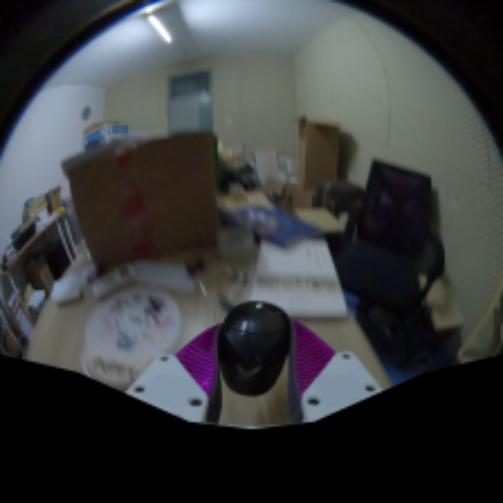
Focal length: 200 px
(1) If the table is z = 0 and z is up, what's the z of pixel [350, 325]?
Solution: 0.0 cm.
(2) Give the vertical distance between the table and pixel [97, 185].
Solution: 24.2 cm.
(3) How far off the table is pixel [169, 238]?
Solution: 4.7 cm.
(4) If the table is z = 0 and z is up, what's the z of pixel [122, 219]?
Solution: 13.3 cm.
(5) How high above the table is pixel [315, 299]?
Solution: 1.5 cm.
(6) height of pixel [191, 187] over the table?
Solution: 17.4 cm.
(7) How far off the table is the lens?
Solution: 27.1 cm.
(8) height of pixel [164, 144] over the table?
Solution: 29.5 cm.
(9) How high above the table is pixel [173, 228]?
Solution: 7.4 cm.
